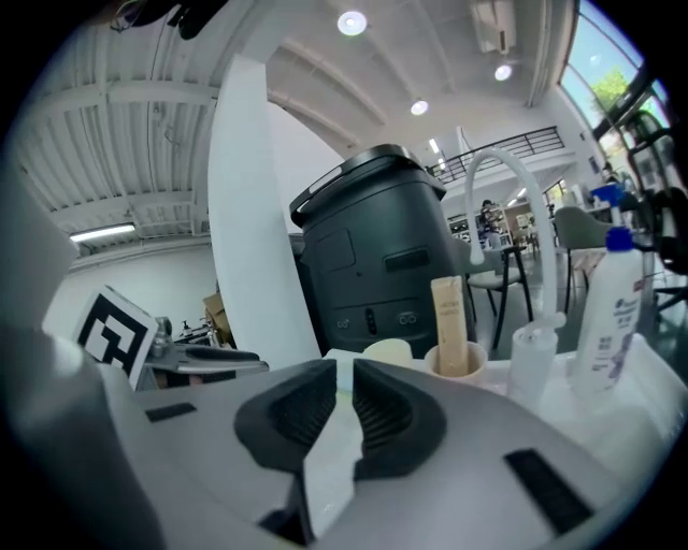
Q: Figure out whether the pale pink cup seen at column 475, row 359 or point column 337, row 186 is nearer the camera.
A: The pale pink cup seen at column 475, row 359
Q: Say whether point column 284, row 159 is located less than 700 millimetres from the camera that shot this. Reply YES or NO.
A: NO
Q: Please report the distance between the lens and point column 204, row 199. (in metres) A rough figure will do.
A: 1.76 metres
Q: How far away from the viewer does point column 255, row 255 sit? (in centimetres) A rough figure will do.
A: 47 centimetres
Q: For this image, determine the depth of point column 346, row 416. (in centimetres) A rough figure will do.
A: 23 centimetres
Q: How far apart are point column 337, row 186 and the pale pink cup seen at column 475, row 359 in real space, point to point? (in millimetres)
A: 523 millimetres
